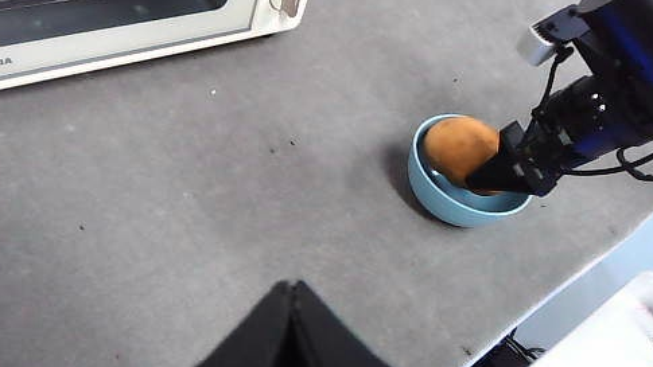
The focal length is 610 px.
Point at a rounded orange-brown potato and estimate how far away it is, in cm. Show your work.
Position in the image: (461, 143)
Edge pixels: (437, 170), (478, 121)
Span in pixels = √((478 − 437)² + (170 − 121)²) = 64 px
Actual span ≈ 5.7 cm
Depth = focal length × actual span ÷ span in pixels = 610 × 5.7 ÷ 64 = 54.3 cm
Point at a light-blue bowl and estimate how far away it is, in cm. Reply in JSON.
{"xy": [455, 205], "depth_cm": 55.0}
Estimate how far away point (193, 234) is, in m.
0.508
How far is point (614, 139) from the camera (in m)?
0.457
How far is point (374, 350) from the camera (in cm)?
49.0
